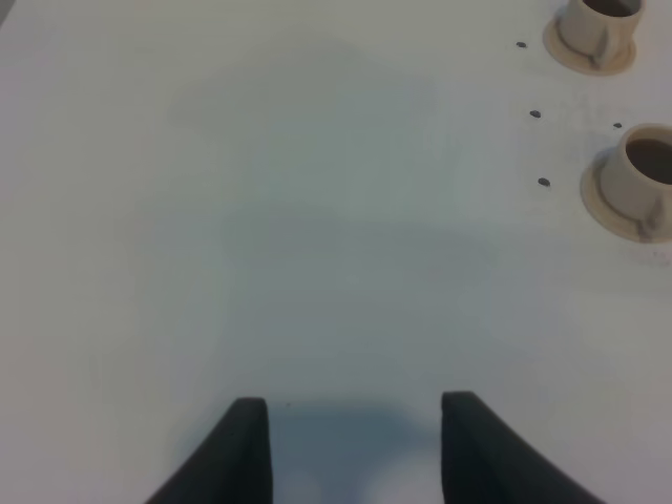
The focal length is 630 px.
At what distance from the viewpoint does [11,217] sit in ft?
1.215

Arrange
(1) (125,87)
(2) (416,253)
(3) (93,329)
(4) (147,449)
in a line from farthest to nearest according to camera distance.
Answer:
(1) (125,87) > (2) (416,253) > (3) (93,329) > (4) (147,449)

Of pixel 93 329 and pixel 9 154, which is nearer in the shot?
pixel 93 329

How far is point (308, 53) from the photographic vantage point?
47.6cm

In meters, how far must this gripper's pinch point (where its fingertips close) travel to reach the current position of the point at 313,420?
0.199

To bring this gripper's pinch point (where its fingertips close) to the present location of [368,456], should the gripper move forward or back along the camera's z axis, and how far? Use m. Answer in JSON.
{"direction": "forward", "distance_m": 0.183}

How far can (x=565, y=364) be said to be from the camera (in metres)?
0.345

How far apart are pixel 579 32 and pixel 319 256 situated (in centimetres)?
26.4

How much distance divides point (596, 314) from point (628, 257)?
51 millimetres

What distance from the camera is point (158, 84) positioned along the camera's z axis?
1.457 ft

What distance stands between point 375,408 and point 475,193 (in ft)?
0.533

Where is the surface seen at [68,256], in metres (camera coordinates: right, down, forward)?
(-0.152, 0.000, 0.358)

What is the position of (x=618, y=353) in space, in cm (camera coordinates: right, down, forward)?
(15.2, 5.3, 35.2)

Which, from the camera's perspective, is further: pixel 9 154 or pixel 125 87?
pixel 125 87

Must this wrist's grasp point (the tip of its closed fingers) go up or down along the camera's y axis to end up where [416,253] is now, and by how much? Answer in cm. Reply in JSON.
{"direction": "up", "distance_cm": 3.2}

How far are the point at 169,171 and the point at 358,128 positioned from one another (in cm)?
12.9

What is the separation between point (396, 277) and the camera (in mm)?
368

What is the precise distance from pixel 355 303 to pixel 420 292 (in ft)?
0.127

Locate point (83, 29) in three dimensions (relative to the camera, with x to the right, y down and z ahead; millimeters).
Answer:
(-189, -165, 470)

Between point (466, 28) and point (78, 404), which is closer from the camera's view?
point (78, 404)

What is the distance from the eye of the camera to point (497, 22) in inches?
20.21

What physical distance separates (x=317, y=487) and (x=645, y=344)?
0.649 ft

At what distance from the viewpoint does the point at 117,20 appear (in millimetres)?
480

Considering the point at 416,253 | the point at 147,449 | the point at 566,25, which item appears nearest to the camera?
the point at 147,449

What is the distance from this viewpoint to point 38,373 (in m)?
0.318

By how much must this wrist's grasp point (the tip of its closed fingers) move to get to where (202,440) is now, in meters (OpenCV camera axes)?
(-0.070, 0.058, 0.181)

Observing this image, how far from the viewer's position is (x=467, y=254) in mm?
382
